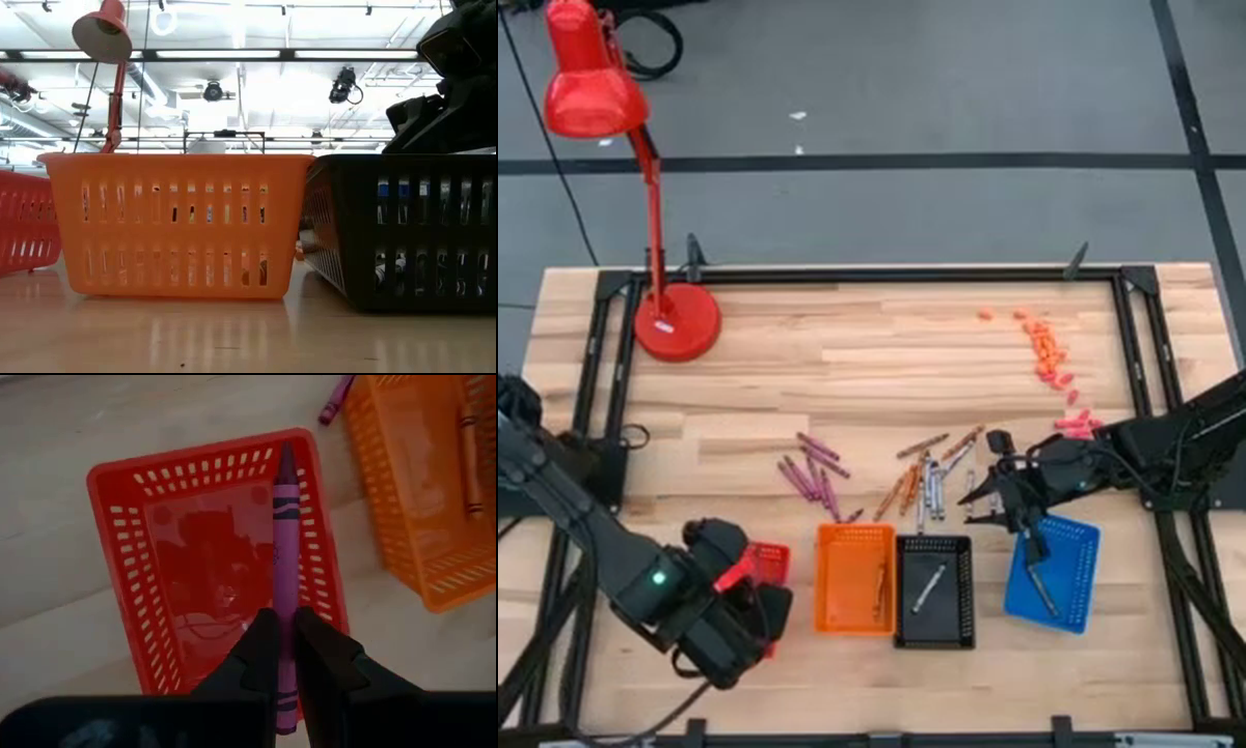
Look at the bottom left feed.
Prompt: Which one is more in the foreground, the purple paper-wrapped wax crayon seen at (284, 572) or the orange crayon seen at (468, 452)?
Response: The purple paper-wrapped wax crayon

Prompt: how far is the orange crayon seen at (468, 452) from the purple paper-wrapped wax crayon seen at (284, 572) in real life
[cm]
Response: 21 cm

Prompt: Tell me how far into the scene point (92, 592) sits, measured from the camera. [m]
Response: 0.22 m

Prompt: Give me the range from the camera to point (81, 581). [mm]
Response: 219 mm

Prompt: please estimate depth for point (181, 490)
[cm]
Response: 21 cm

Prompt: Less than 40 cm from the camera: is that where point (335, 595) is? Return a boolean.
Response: True

